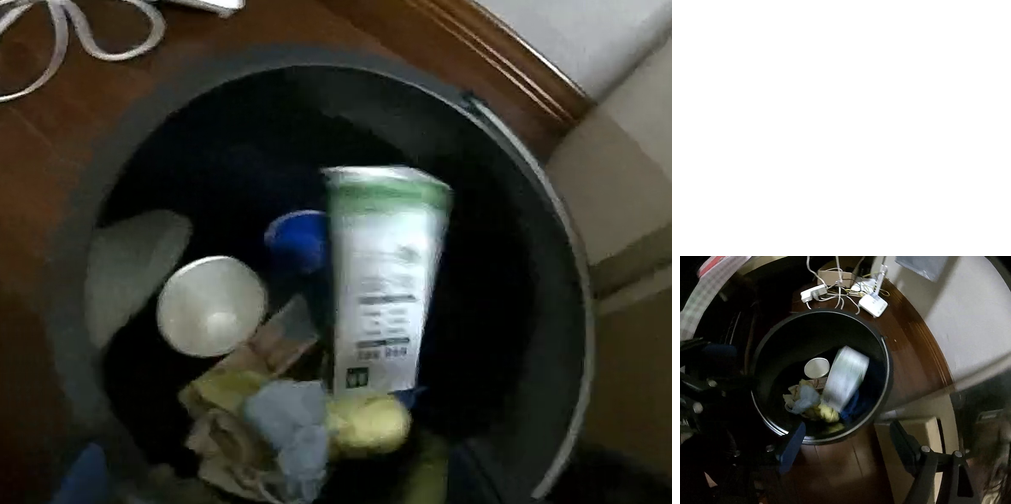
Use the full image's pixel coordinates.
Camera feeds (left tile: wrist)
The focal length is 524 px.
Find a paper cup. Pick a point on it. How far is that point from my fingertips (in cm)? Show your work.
Where the fingertips would meet: pixel (269, 444), depth: about 13.1 cm
Paper cup: pixel (213, 307), depth: about 35.1 cm
Forward = object depth - fingertip depth = 35.1 - 13.1 = 22.0 cm
Right of the fingertips: about -3.8 cm
Down from the fingertips: about -3.5 cm
Total distance = sqrt(forward^2 + right^2 + down^2) = sqrt(22.0^2 + (-3.8)^2 + (-3.5)^2) = 22.6 cm
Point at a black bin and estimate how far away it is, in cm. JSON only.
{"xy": [551, 209], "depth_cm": 23.0}
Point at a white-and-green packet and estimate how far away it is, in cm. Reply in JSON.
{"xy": [384, 281], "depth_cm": 27.6}
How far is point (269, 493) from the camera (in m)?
0.271
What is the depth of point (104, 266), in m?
0.220
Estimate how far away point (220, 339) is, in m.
0.346
